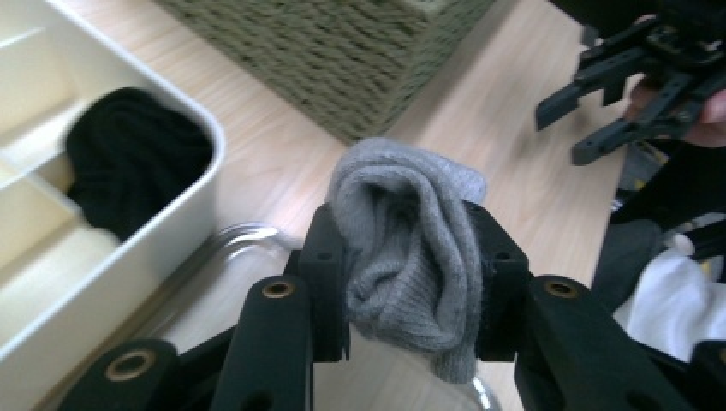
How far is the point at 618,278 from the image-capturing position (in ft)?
1.209

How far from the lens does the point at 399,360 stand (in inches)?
8.60

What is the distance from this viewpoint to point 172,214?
0.471 feet

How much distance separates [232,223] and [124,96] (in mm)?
88

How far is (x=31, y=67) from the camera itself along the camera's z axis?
194 mm

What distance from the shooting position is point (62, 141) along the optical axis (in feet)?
0.519

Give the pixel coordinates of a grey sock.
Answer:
(411, 249)

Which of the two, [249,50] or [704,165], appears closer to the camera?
[249,50]

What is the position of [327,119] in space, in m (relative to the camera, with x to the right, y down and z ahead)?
(-0.025, -0.061, 0.265)

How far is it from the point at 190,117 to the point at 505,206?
0.773ft

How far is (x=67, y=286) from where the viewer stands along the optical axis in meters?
0.184

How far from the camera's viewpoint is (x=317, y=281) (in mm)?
74

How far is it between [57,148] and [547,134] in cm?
37.9

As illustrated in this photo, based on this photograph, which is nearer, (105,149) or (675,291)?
(105,149)

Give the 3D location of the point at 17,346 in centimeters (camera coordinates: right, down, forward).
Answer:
(-10.5, 4.3, 11.3)

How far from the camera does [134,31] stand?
0.261 meters

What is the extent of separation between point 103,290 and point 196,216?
4.7cm

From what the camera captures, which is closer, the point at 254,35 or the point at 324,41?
the point at 324,41
